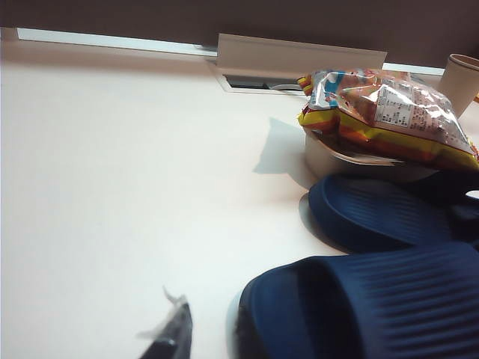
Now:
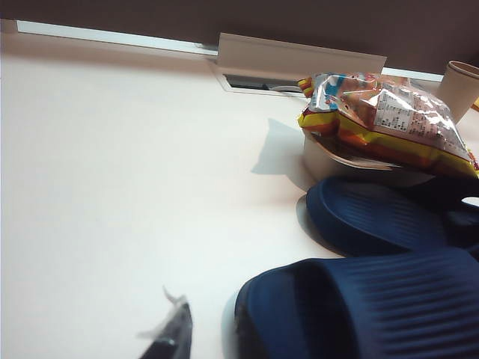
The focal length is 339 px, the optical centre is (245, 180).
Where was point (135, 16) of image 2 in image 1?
[134, 19]
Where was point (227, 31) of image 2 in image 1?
[225, 31]
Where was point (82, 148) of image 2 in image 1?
[84, 152]
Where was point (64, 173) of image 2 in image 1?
[67, 178]
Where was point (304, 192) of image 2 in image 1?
[306, 190]
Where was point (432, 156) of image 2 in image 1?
[433, 150]
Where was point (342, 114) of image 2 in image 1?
[342, 110]
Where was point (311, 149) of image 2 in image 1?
[313, 147]
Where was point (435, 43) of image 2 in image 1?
[435, 36]
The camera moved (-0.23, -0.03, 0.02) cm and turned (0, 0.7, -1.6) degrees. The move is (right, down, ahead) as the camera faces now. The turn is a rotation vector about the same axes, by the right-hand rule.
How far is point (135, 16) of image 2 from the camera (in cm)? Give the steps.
In image 1: (134, 19)
Lens distortion: small
Corrected for the turn = (134, 19) rotated by (0, -0.7, 1.6) degrees = (134, 15)
Shift in x = 134 - 135 = -1 px, too small to triangulate
Depth ~ 54.8 cm
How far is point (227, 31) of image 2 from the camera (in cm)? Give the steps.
In image 1: (225, 31)
Lens distortion: small
Corrected for the turn = (225, 31) rotated by (0, -0.7, 1.6) degrees = (225, 30)
Shift in x = 225 - 227 = -2 px, too small to triangulate
Depth ~ 60.9 cm
